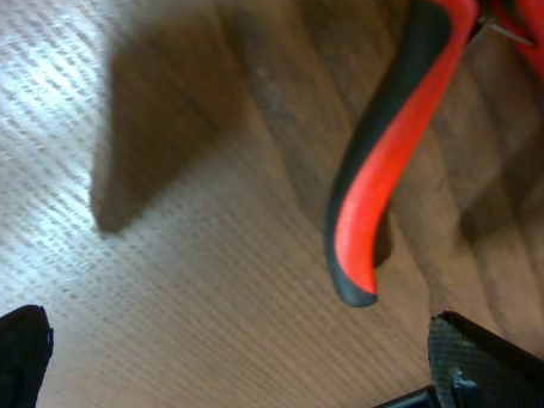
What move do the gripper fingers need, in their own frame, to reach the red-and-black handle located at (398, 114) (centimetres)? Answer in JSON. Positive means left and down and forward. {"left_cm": -3.3, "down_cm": -5.2, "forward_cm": 0.7}
